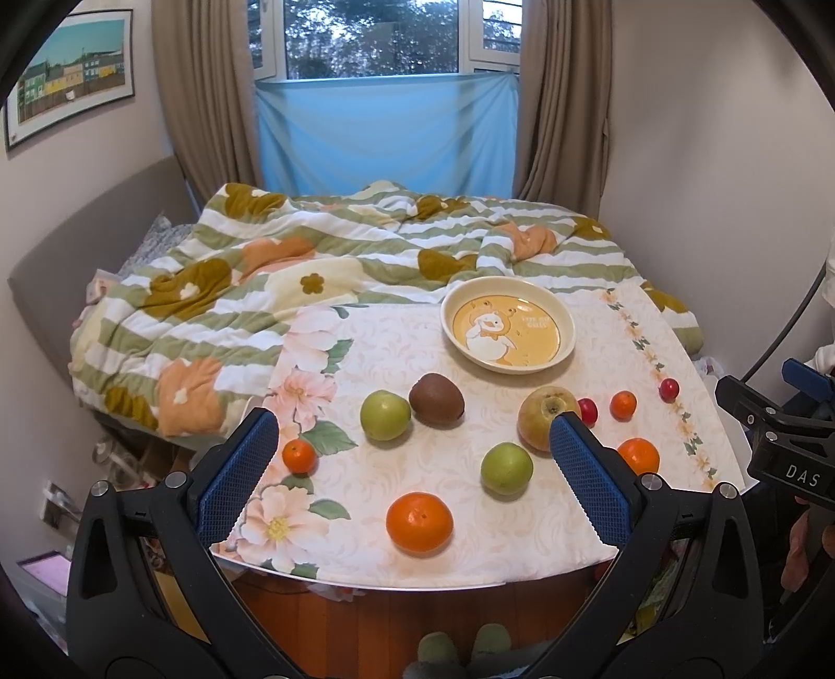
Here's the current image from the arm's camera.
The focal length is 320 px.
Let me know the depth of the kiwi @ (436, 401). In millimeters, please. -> approx. 341 mm
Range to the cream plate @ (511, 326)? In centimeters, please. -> approx. 47.1 cm
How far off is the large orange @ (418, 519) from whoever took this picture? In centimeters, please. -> approx. 23.1 cm
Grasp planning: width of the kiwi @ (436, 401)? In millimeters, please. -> approx. 62 mm
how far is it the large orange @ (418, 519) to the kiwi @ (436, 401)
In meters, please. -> approx. 0.136 m
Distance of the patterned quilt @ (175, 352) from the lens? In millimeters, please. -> approx. 679 mm
